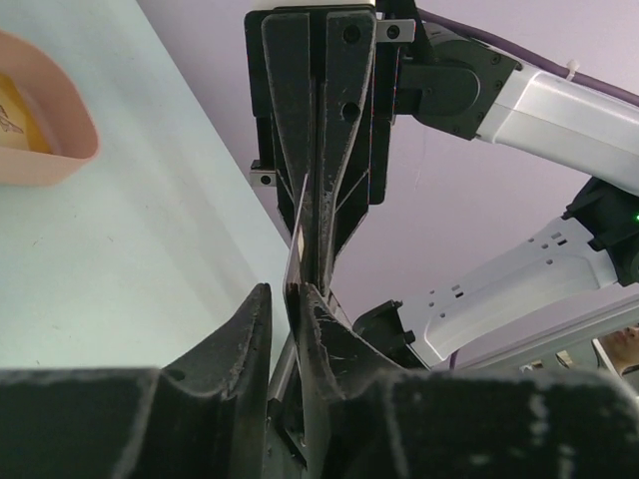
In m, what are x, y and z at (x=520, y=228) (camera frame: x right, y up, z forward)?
(0.331, 0.019, 0.733)

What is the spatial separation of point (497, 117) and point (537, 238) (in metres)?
0.182

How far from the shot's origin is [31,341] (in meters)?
0.234

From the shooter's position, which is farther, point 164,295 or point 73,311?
point 164,295

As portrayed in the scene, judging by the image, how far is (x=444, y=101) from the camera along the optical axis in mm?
281

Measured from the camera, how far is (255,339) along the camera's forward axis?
0.307ft

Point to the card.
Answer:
(300, 239)

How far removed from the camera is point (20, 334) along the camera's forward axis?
23.0cm

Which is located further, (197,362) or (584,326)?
(584,326)

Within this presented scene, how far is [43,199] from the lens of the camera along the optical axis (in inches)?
11.50

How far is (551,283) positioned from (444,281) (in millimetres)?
370

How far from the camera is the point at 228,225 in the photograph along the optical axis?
555 millimetres

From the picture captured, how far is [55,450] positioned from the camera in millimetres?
28

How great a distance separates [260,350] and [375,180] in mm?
158

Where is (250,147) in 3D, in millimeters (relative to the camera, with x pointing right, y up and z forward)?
(-123, 162, 747)

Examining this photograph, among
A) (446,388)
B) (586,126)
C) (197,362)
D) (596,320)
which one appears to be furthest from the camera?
(596,320)

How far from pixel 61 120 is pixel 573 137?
1.262ft

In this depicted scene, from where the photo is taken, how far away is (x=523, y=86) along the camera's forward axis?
11.57 inches
